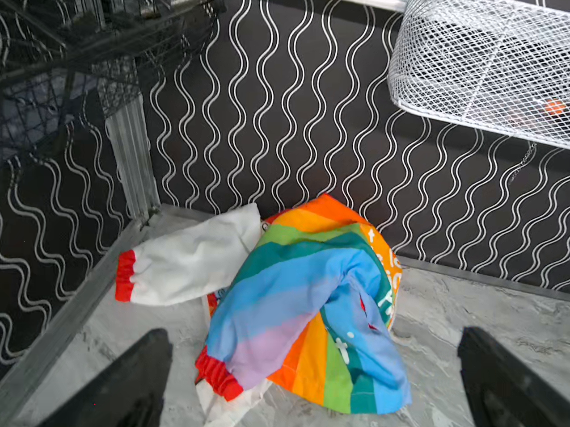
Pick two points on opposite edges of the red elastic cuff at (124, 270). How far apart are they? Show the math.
Physical span ≈ 7.0 cm
Edge pixels: (123, 301), (126, 251)
Apparent span = √((126 − 123)² + (301 − 251)²) = 50 px
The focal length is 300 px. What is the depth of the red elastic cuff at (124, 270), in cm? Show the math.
Depth = focal length × physical span ÷ apparent span = 300 × 7.0 ÷ 50 = 42.0 cm
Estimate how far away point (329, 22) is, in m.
0.401
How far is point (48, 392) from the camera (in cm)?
32.2
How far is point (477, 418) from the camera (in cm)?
8.5
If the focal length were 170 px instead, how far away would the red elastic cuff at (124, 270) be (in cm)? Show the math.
Depth = focal length × physical span ÷ apparent span = 170 × 7.0 ÷ 50 = 23.8 cm
